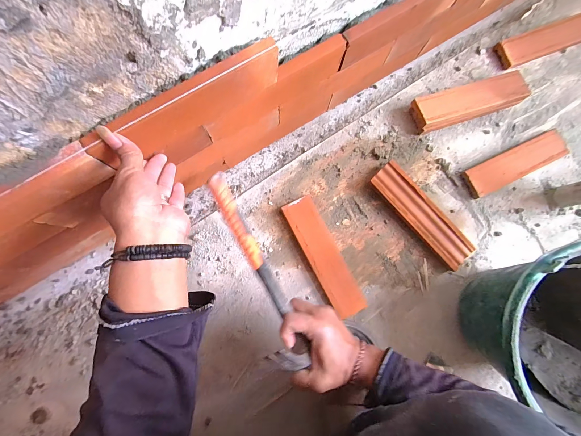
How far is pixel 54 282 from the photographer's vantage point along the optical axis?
18.88 inches

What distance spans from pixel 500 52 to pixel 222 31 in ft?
1.985

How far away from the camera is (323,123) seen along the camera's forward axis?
54.4cm

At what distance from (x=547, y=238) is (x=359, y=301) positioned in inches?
15.17

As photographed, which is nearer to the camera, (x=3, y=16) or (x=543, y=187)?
(x=3, y=16)

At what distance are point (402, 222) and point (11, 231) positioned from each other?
578mm

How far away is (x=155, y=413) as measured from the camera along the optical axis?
0.221 metres

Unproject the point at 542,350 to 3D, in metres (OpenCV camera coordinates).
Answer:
(0.399, 0.209, 0.417)

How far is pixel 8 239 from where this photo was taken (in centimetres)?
32.2

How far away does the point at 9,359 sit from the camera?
451mm

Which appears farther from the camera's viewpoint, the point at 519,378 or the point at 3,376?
the point at 3,376

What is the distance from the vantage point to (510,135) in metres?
0.543

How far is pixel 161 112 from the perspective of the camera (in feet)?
0.916

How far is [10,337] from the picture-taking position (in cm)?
45.8

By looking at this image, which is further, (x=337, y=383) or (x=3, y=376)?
(x=3, y=376)

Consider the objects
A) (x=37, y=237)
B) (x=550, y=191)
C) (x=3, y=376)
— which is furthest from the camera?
(x=550, y=191)

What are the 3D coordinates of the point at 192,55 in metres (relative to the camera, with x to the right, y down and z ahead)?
(-0.101, -0.169, 0.274)

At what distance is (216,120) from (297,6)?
0.534ft

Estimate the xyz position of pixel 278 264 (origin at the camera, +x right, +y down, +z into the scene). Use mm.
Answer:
(-23, 87, 495)

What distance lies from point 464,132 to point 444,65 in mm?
155

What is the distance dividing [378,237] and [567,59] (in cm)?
57.4

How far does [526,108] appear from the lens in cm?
54.6

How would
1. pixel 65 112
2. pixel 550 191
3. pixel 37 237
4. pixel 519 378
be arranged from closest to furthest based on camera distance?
pixel 65 112 → pixel 519 378 → pixel 37 237 → pixel 550 191
